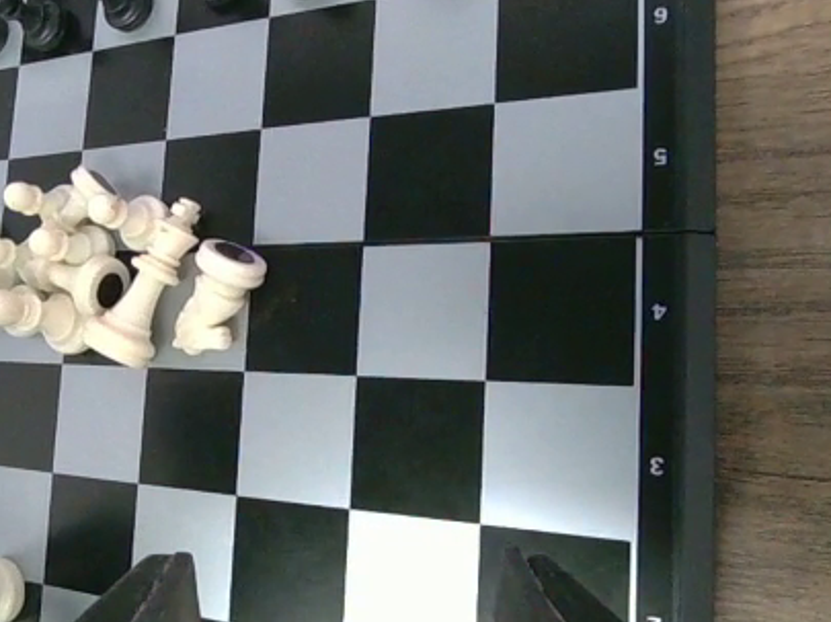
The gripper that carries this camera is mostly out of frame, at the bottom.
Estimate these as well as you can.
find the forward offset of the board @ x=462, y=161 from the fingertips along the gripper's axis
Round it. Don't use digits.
Five inches.
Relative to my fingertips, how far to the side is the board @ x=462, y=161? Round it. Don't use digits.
One inch to the right.
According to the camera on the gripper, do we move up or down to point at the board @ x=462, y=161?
Up.
